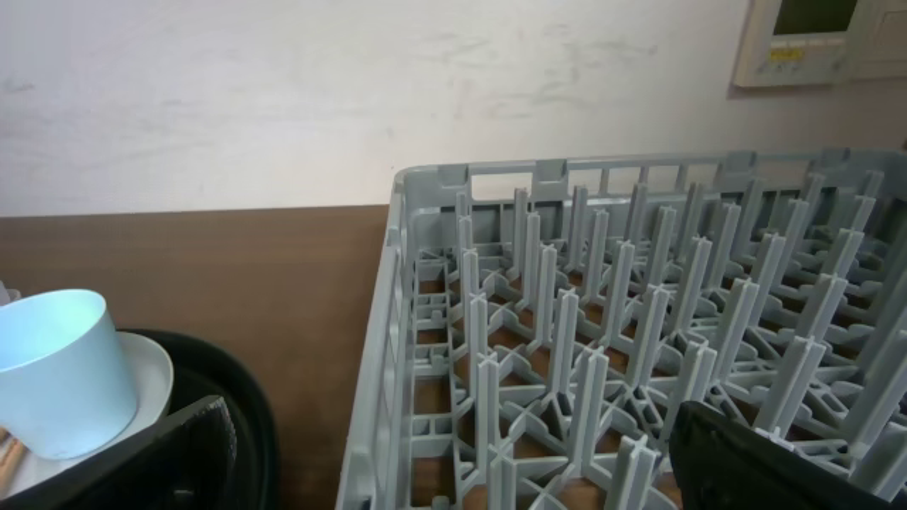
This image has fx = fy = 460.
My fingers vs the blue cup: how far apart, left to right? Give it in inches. 8.4 in left
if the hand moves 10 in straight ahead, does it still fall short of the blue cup No
